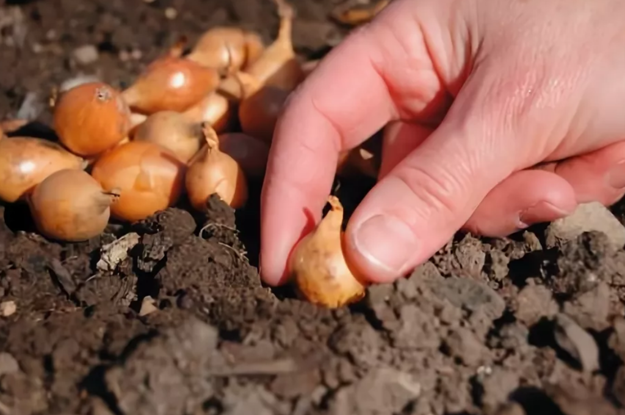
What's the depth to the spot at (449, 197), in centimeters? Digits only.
32.5
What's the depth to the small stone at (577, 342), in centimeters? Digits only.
30.1
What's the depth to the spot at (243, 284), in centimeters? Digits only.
34.1
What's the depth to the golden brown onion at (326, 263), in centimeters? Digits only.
32.2
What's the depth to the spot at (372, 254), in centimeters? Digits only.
31.7
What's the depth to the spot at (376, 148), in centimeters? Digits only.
40.9
